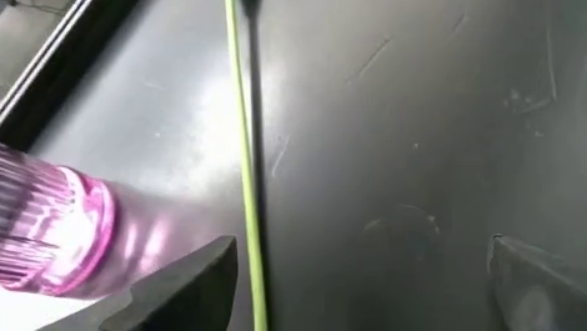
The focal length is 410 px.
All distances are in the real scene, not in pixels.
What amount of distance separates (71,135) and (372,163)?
0.207 metres

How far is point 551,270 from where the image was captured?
77 millimetres

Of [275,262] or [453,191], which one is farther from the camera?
[275,262]

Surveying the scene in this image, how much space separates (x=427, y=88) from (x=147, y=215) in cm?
14.2

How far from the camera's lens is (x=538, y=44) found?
0.136m

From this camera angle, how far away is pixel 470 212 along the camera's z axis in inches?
4.93

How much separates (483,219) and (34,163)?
19.4 centimetres

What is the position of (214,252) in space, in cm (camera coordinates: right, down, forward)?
(-1.8, 2.0, 9.4)

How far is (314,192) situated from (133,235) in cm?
9.9

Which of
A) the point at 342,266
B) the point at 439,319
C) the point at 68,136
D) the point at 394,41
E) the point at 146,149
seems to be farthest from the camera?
the point at 68,136

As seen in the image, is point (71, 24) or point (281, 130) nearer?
point (281, 130)

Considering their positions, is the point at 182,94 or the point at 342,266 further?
the point at 182,94

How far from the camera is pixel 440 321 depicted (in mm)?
117

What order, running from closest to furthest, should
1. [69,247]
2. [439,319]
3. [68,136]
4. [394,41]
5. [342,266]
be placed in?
1. [439,319]
2. [342,266]
3. [394,41]
4. [69,247]
5. [68,136]

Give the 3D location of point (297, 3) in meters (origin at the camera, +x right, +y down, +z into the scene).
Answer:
(0.003, -0.082, 0.210)

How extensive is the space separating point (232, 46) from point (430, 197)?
12.8 cm

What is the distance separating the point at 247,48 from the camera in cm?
21.5

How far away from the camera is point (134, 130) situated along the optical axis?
0.236m

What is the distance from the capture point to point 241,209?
17.4 centimetres

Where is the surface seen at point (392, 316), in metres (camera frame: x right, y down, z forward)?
(0.032, 0.048, 0.125)

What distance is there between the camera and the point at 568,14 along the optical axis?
0.441ft

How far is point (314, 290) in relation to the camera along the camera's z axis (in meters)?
0.142

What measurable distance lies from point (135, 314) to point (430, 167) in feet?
0.346
